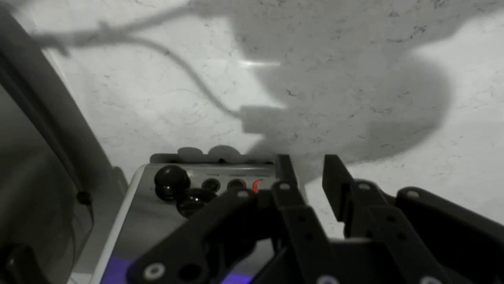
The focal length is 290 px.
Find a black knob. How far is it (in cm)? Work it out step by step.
Location: (172, 180)
Edges: (156, 193), (184, 170)
Apparent size = √((184 − 156)² + (193 − 170)²) = 36 px
Real size ≈ 3.0 cm
Distance from the camera = focal length × real size ÷ apparent size = 290 × 3.0 ÷ 36 = 24.2 cm
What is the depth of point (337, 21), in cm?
19.3
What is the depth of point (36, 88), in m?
0.244
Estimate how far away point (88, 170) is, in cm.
32.5
